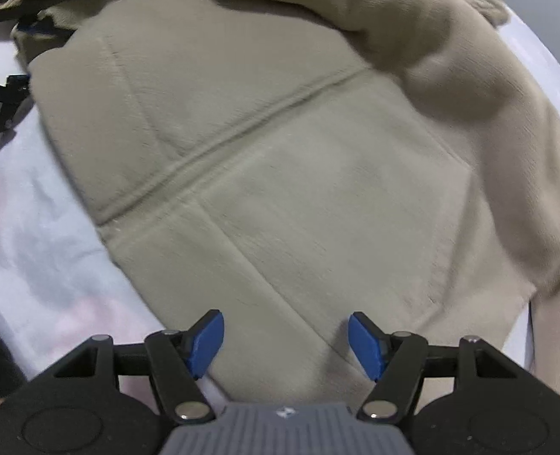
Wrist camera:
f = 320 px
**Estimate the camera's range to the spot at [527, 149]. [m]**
Around 0.212 meters.

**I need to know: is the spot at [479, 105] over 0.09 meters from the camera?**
yes

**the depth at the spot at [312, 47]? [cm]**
It's roughly 22.9 centimeters from the lens.

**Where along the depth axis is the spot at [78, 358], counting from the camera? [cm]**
Estimated at 7.1 centimeters.

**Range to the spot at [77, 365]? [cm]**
I'd estimate 7.0 centimeters.

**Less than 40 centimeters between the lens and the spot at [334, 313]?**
yes

